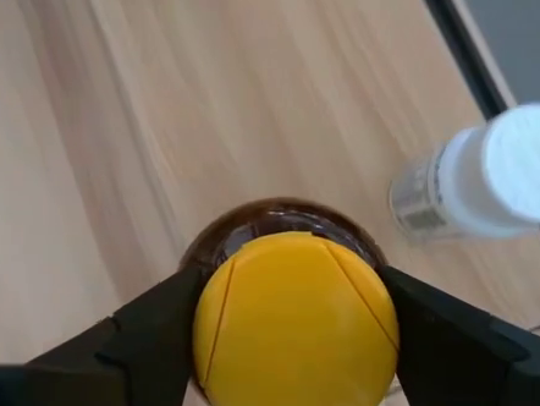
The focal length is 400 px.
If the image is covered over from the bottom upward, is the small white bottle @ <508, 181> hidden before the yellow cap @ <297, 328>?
no
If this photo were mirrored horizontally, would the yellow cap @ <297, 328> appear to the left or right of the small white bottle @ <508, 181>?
right
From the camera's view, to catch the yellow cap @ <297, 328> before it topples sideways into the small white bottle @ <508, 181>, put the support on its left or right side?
right
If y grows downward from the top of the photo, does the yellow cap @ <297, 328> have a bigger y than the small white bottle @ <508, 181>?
yes
